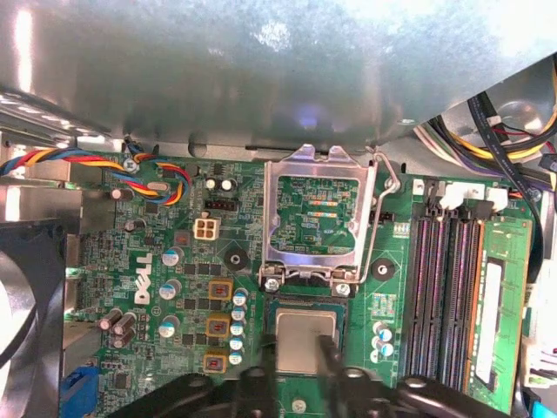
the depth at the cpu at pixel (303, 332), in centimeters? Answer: 17.0 cm
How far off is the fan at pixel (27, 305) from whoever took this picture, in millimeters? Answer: 115 mm
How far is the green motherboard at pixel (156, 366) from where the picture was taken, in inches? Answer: 6.9 in
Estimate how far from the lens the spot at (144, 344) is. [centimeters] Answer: 17.6 cm
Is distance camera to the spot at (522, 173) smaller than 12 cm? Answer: no
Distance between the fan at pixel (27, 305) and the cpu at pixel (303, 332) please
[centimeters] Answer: 11.5 cm
